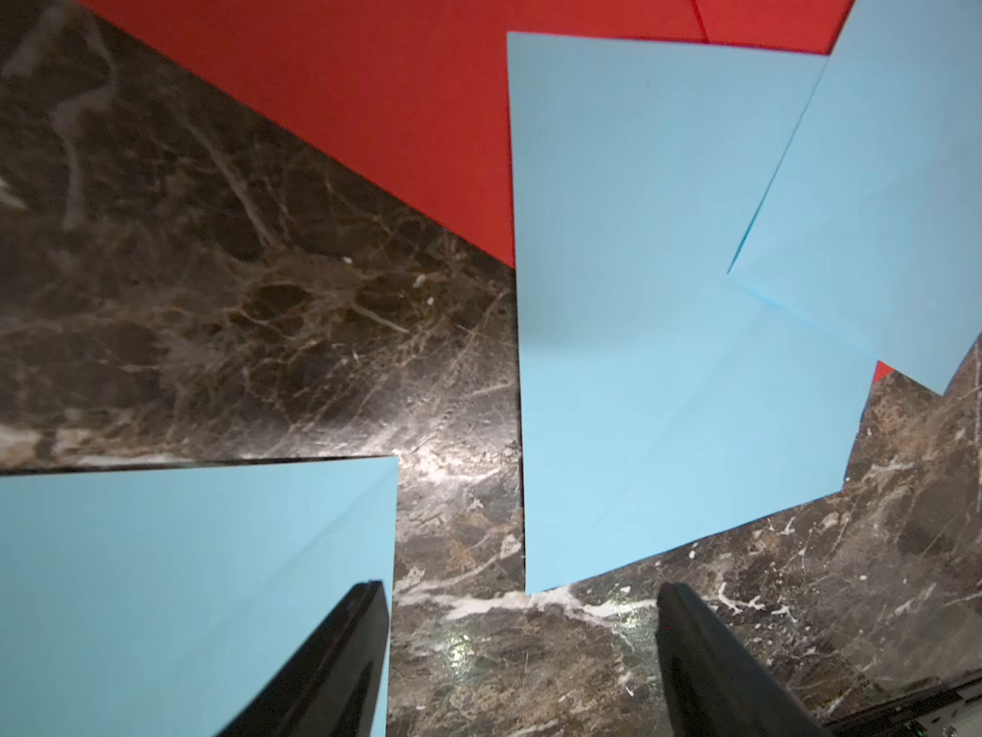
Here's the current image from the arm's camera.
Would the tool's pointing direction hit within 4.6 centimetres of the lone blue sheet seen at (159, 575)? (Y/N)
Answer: N.
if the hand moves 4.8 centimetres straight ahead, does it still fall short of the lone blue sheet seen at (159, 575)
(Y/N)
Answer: N.
